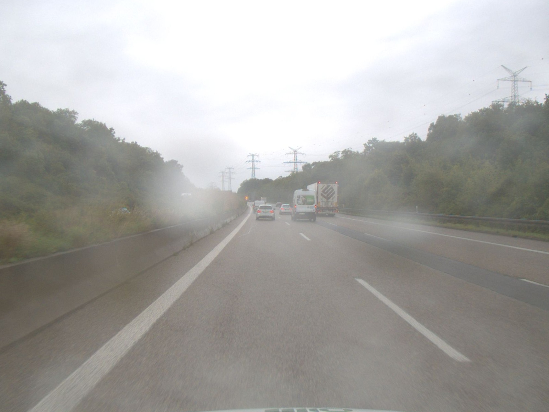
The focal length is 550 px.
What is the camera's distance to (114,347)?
5.86 metres

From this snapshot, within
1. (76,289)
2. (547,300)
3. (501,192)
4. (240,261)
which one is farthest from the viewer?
(501,192)

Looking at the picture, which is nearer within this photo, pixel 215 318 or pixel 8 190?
pixel 215 318

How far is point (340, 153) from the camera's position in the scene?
217ft

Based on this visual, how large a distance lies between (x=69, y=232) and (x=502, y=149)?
150ft

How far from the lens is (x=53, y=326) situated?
6.66m

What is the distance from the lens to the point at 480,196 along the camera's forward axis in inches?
1706

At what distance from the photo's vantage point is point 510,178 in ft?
128

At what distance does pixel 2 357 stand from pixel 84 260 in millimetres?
3134

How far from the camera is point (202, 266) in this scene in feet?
44.4

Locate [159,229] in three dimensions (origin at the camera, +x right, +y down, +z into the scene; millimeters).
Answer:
(-3080, 609, 14861)

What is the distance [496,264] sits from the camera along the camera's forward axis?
14217mm

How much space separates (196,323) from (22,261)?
223cm

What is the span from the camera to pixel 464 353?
5.74 meters

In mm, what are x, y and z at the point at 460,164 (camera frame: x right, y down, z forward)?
(18324, -3879, 54375)

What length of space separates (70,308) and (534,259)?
13.1m

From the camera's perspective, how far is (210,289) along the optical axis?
9859mm

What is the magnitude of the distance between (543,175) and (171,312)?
32173 mm

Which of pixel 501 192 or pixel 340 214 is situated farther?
pixel 340 214

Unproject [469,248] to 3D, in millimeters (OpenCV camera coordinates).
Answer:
(6878, 1431, 19490)

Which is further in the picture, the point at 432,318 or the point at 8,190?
the point at 8,190

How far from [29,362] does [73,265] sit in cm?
292

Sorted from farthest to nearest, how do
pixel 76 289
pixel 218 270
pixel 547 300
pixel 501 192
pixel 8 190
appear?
pixel 8 190 > pixel 501 192 > pixel 218 270 > pixel 547 300 > pixel 76 289
